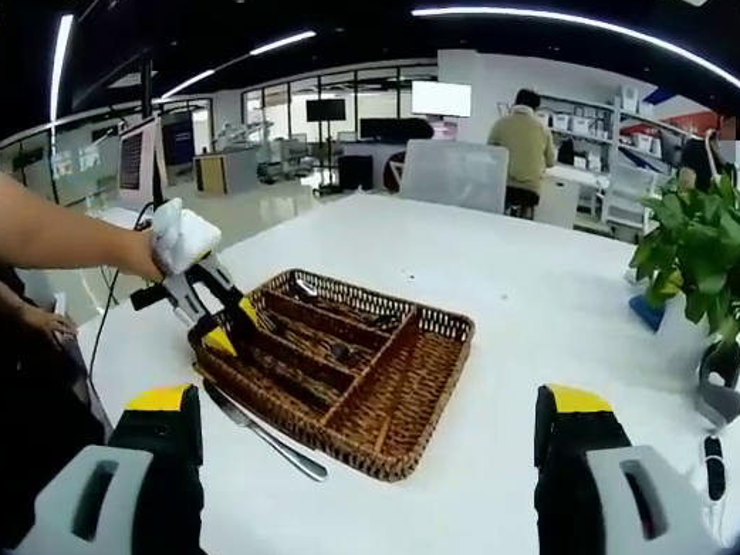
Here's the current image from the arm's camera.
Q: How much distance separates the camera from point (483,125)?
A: 422.4 cm.
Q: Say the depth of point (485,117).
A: Estimated at 416.3 cm.
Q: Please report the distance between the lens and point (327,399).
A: 35.1 cm or so.
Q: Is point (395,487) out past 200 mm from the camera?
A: yes
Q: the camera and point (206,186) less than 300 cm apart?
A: no
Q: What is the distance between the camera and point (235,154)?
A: Close to 445.7 cm.
